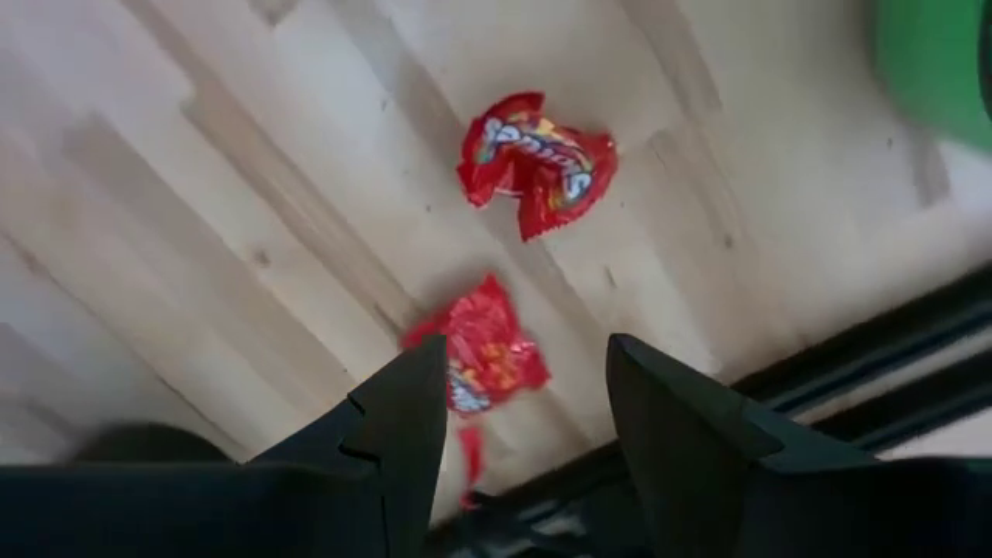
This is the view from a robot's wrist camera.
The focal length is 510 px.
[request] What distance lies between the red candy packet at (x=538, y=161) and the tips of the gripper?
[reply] around 0.125 metres
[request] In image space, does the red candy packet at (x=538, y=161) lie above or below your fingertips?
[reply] above
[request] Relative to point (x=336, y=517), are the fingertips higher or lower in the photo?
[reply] higher
